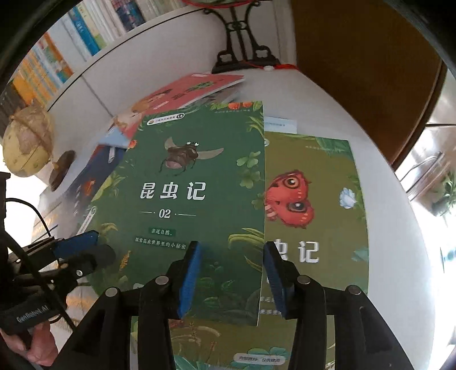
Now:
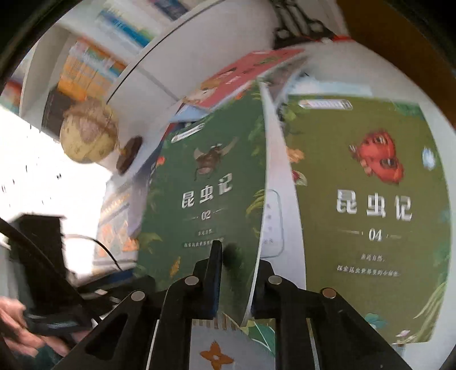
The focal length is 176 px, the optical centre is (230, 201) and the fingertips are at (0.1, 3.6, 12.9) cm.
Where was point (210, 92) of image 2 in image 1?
[138, 116]
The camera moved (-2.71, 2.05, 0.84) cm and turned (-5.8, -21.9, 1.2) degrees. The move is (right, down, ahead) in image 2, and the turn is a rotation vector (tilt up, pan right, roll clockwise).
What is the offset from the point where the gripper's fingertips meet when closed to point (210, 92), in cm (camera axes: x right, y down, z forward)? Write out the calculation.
Match in image 1: (138, 116)
Lens distortion: too large to triangulate
Depth by eye ≈ 26.3 cm
Right of the camera ≈ -3.5 cm
Down from the camera ≈ -19.0 cm
From the fingertips = (right, down, depth) - fingertips = (-3.5, -19.0, 26.3) - (0.1, 3.6, 12.9) = (-3.6, -22.6, 13.4) cm
Between the fingers? no
